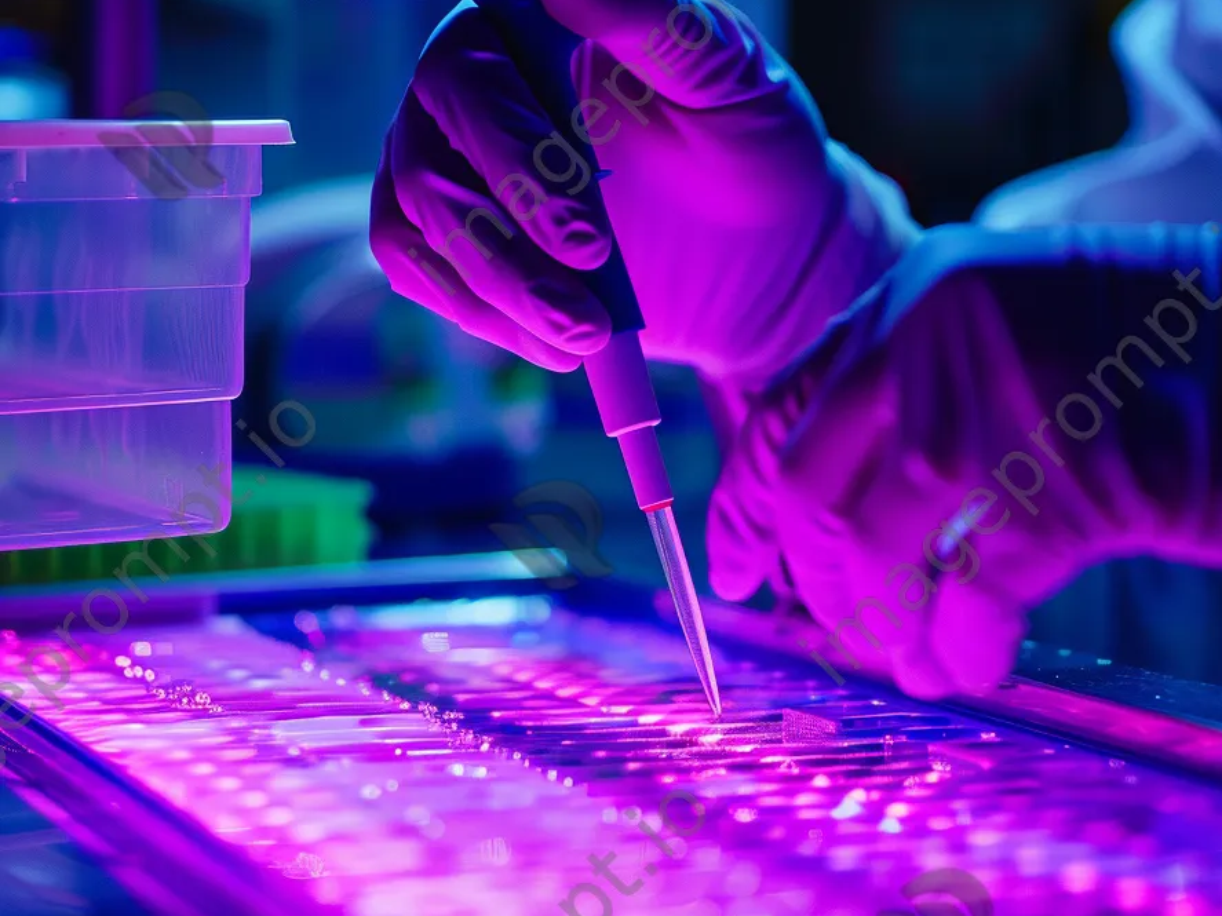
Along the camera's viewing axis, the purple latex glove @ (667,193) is 70.6 centimeters out.
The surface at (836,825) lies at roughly 53.0 centimeters from the camera.
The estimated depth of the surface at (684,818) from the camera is 53.2 centimeters.
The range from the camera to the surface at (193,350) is 67.7 centimeters.
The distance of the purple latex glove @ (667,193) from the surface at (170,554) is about 18.0 centimeters.
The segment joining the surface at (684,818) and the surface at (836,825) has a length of 2.9 centimeters.
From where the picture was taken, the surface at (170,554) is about 76.9 centimeters away.
